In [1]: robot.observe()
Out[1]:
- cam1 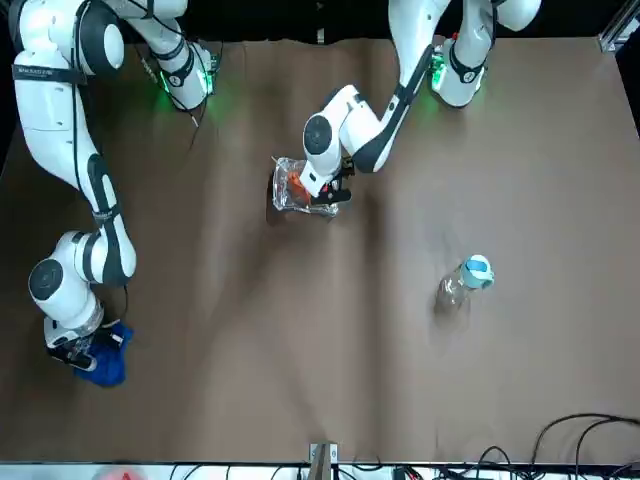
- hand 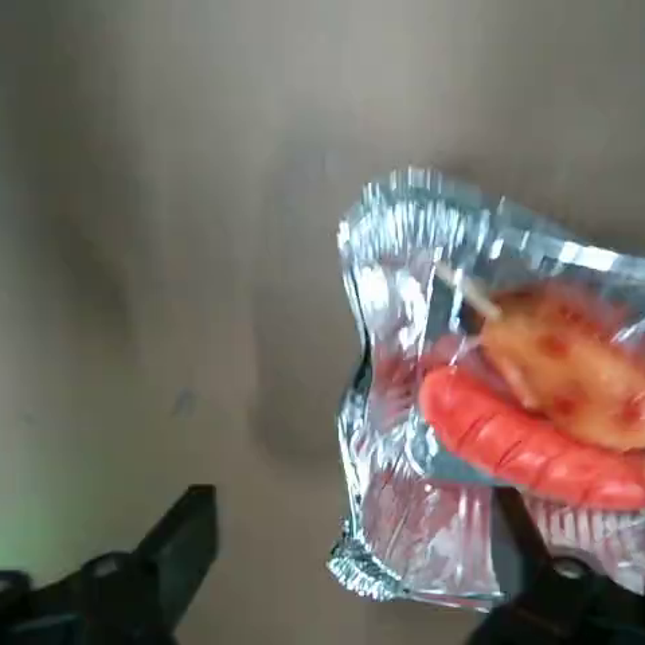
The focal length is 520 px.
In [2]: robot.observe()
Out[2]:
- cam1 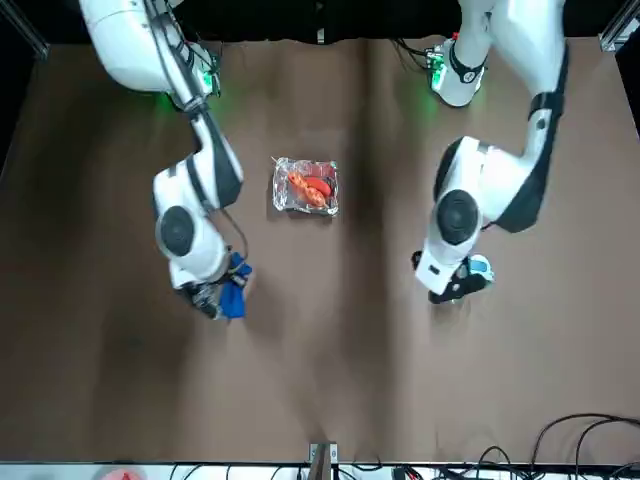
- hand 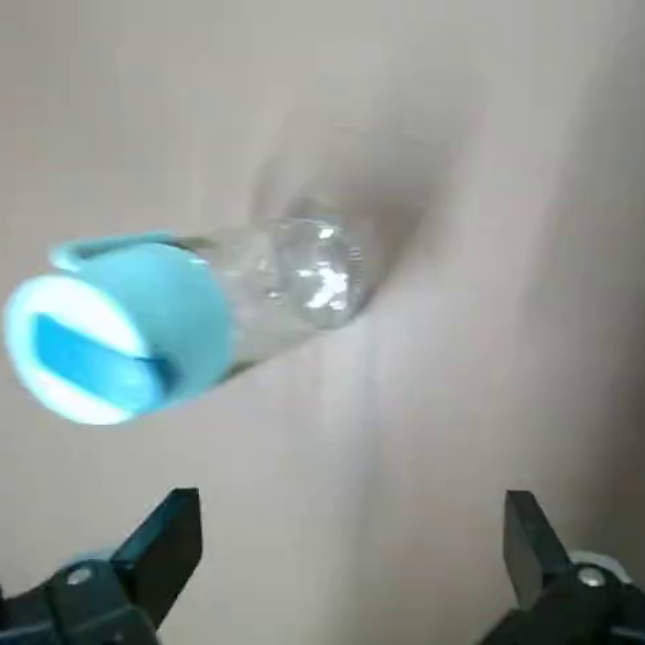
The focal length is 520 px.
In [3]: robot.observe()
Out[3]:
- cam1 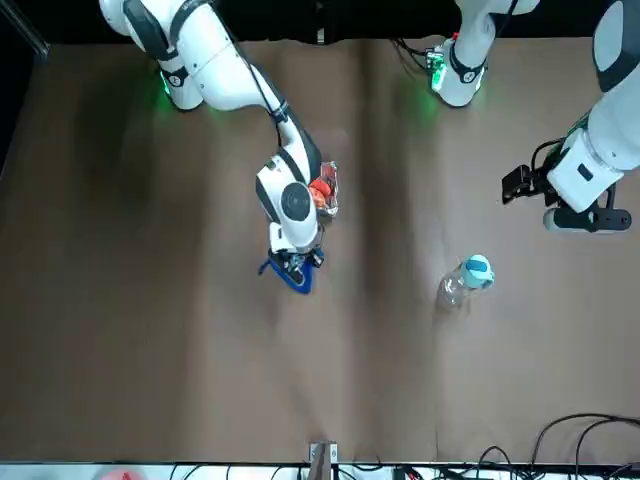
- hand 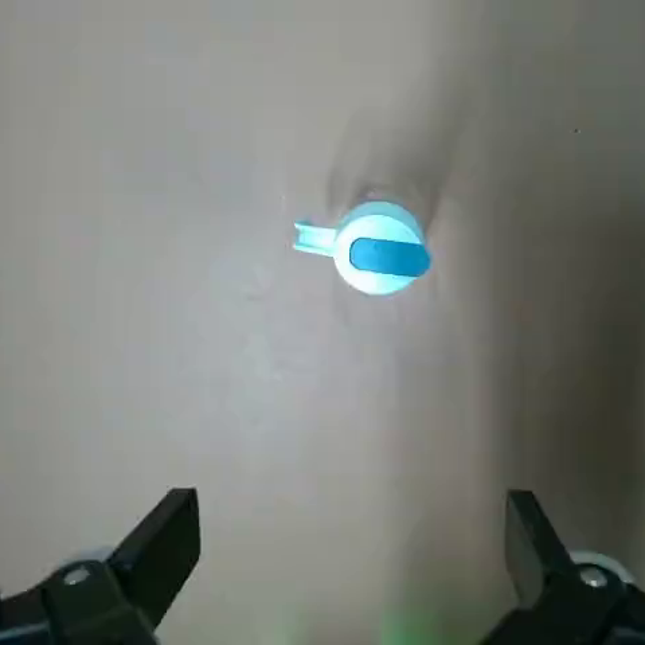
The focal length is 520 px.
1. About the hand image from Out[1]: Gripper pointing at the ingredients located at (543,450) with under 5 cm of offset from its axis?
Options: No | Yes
No
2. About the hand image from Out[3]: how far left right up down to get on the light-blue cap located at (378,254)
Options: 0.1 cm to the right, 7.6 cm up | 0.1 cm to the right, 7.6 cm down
0.1 cm to the right, 7.6 cm up
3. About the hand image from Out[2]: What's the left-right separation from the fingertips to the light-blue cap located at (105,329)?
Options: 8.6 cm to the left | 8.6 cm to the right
8.6 cm to the left
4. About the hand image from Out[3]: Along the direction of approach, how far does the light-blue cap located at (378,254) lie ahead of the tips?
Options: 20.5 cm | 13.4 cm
20.5 cm
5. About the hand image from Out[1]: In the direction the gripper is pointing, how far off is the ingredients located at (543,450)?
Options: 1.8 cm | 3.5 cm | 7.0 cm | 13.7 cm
1.8 cm
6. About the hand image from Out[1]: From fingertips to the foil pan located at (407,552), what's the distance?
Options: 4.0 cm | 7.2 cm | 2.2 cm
4.0 cm
